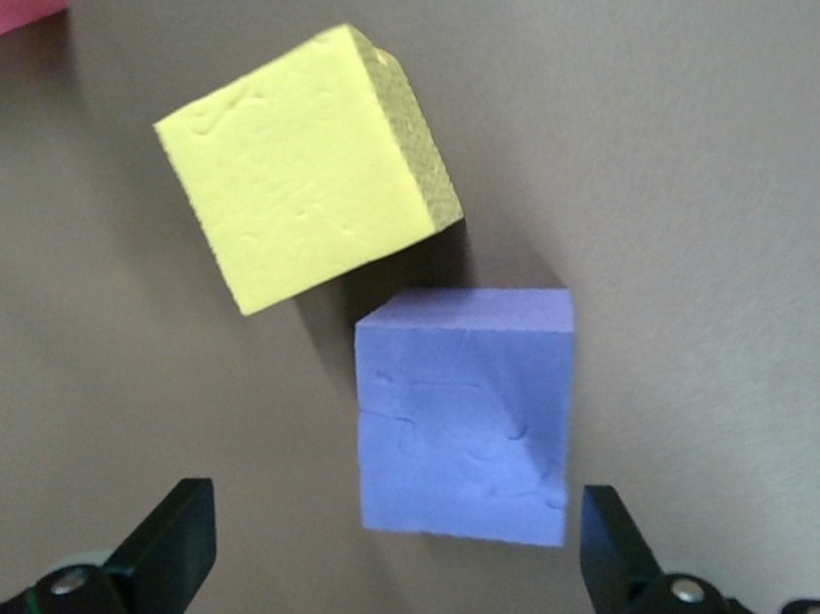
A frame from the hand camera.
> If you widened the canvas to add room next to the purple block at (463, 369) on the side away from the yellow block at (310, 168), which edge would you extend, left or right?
right
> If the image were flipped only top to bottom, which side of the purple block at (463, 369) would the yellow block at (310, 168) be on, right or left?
left
